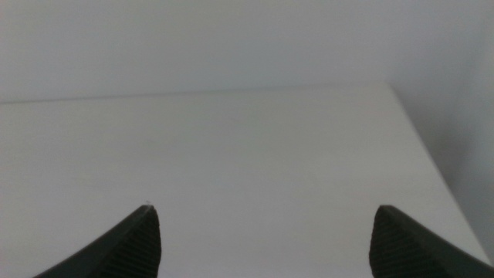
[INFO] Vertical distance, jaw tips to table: 210 millimeters
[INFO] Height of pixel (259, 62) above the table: 32 millimeters
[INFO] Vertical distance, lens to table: 309 millimeters
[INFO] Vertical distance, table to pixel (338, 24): 95 millimeters
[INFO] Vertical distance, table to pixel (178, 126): 0 millimeters
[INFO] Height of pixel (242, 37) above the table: 79 millimeters
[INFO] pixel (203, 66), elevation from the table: 29 millimeters
